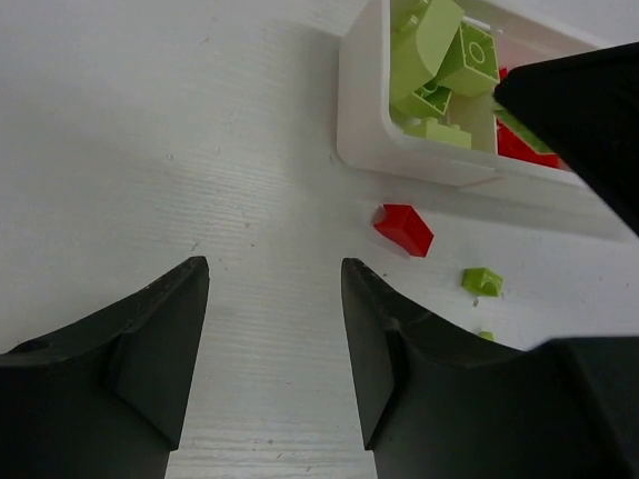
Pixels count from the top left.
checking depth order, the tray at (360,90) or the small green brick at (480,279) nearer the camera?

the tray

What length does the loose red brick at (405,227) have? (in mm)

approximately 38 mm

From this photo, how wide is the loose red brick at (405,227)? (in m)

approximately 0.022 m

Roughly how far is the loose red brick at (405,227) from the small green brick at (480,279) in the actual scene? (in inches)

approximately 2.6 in

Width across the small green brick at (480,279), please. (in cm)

approximately 2.2 cm

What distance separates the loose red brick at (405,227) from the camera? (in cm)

approximately 23.9 cm

